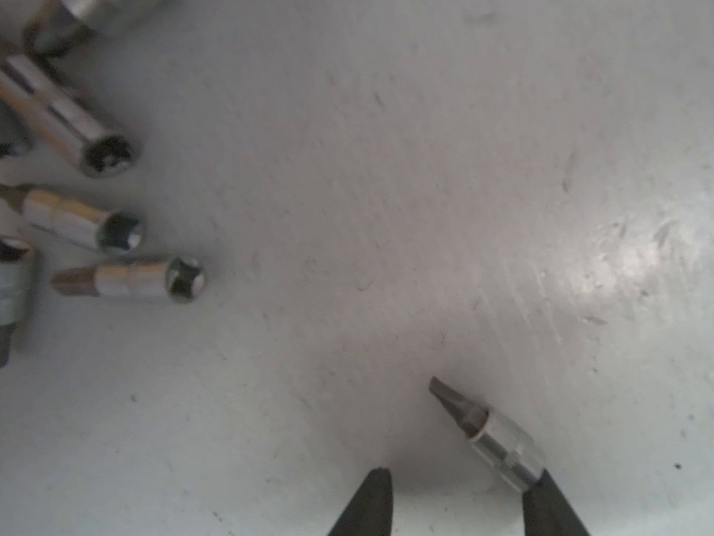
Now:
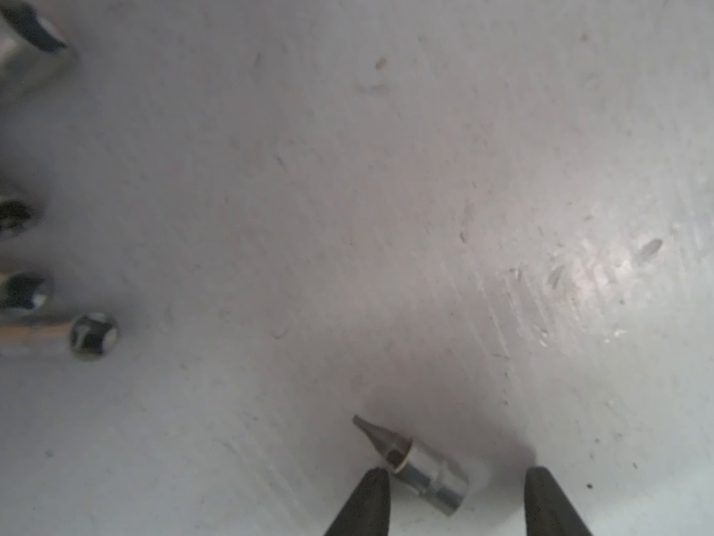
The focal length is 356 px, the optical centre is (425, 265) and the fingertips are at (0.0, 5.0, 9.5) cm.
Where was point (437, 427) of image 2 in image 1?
[519, 393]
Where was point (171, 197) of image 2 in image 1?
[265, 137]
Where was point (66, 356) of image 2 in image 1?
[161, 297]
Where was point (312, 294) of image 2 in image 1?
[400, 244]
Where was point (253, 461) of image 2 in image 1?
[327, 417]
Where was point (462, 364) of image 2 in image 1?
[551, 326]
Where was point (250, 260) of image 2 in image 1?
[339, 206]
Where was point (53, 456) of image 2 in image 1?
[137, 401]
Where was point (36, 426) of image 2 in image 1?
[124, 370]
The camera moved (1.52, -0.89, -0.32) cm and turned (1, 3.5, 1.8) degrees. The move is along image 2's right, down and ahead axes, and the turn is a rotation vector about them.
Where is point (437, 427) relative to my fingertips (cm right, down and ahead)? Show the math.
Match in image 1: (519, 393)
Lens distortion: small
Corrected for the turn = (519, 393) rotated by (-1, -3.5, -1.8) degrees = (501, 395)
Shift in x = 501 - 437 = 64 px
Pixels from centre = 501 - 425 = 76 px
Depth = (focal length * move right - pixels from centre * move ahead) / shift = (356 * 1.52 - 76 * (-0.32)) / 64 = (541.12 - (-24.32)) / 64 = 565.44 / 64 = 8.8 cm
Right of the camera: about 0.3 cm
Down from the camera: about 3.8 cm
From the fingertips = (right, down, depth) - fingertips = (0.3, 3.8, 8.8) - (0.0, 5.0, 9.5) = (0.3, -1.2, -0.7) cm
Would closing now pinch that exact spot? maybe
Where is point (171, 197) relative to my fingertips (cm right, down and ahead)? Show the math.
Match in image 1: (265, 137)
Lens distortion: small
Corrected for the turn = (265, 137) rotated by (-1, -3.5, -1.8) degrees = (235, 146)
Shift in x = 235 - 171 = 64 px
Pixels from centre = 235 - 425 = -190 px
Depth = (focal length * move right - pixels from centre * move ahead) / shift = (356 * 1.52 - (-190) * (-0.32)) / 64 = (541.12 - 60.8) / 64 = 480.32 / 64 = 7.5 cm
Right of the camera = (x - centre x) * depth / focal length = (171 - 425) * 7.5 / 356 = -5.4 cm
Down from the camera = (y - centre y) * depth / focal length = (197 - 265) * 7.5 / 356 = -1.4 cm
From the fingertips = (right, down, depth) - fingertips = (-5.4, -1.4, 7.5) - (0.0, 5.0, 9.5) = (-5.4, -6.4, -2.0) cm
Would closing now pinch that exact spot? no
